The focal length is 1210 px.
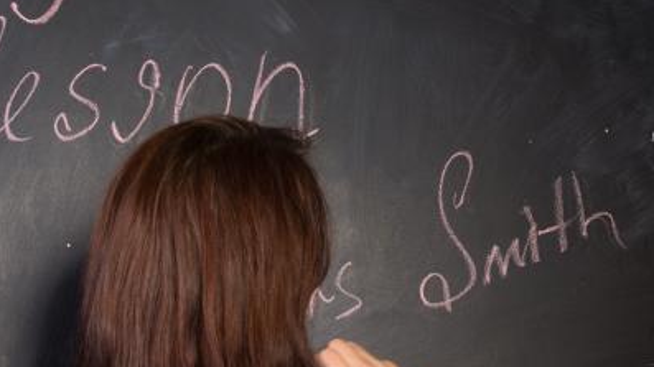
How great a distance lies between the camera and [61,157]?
1.51 meters

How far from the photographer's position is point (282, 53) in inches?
61.5

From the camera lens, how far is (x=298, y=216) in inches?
40.8

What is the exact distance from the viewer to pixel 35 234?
1492 mm

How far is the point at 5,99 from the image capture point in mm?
1497

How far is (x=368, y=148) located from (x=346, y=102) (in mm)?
66

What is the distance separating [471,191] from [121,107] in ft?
1.52

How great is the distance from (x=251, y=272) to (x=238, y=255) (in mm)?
18

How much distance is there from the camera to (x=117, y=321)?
3.29ft

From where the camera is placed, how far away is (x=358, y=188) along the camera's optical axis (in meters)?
1.57

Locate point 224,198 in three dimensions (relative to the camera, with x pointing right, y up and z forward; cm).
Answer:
(-9, -1, 100)

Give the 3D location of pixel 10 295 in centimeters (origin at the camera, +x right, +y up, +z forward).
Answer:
(-39, -14, 148)

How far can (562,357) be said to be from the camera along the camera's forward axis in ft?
5.21

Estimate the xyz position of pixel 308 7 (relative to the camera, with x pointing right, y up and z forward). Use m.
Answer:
(-0.02, 0.23, 1.57)

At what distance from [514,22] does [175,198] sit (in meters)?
0.75

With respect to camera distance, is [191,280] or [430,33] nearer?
[191,280]

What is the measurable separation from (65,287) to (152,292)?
54 centimetres

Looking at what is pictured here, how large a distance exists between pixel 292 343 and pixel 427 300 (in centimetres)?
57

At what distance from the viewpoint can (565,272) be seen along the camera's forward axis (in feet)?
5.24

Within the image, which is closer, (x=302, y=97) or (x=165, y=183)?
(x=165, y=183)

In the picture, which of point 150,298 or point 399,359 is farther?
point 399,359
